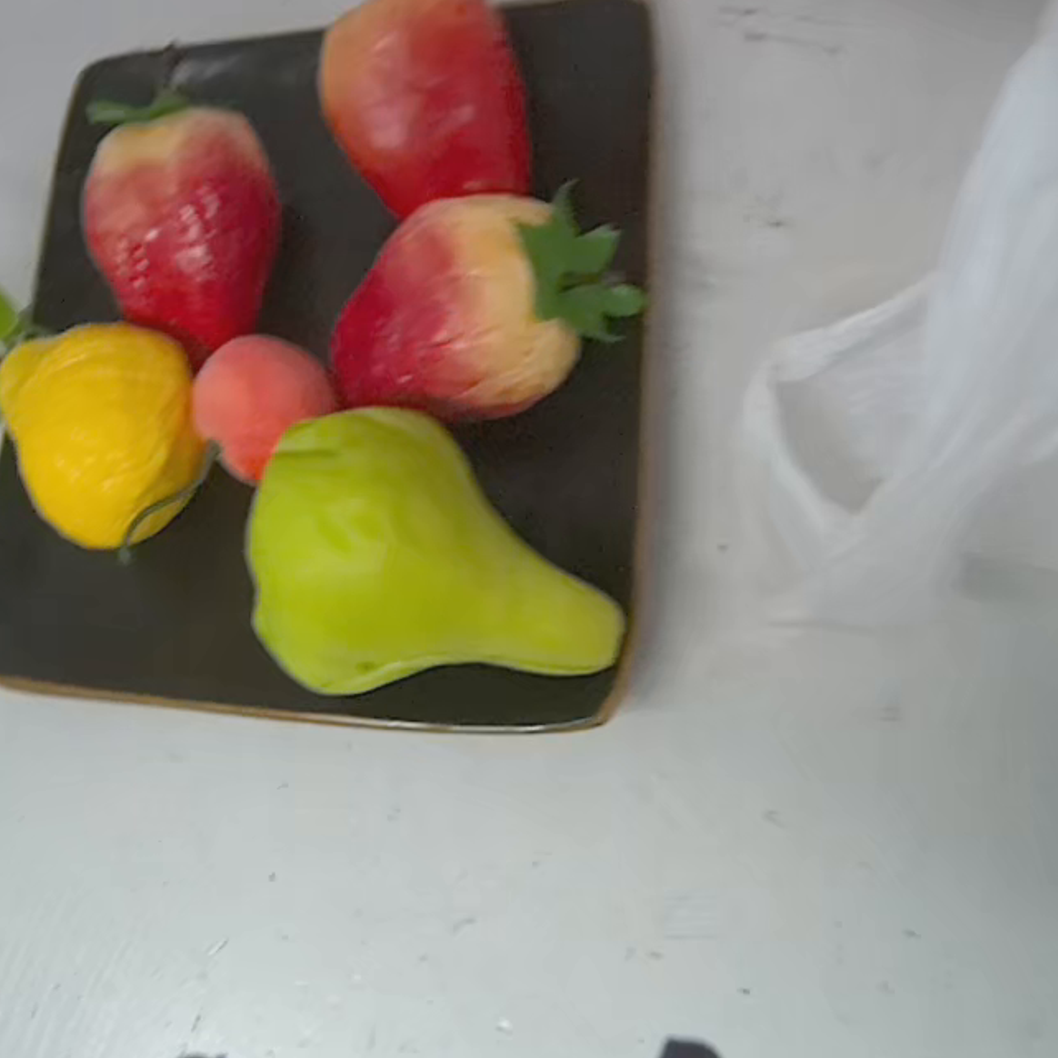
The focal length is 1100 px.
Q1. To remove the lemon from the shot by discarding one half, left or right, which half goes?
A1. Left

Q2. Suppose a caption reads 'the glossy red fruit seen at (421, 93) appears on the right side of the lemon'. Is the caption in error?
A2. No

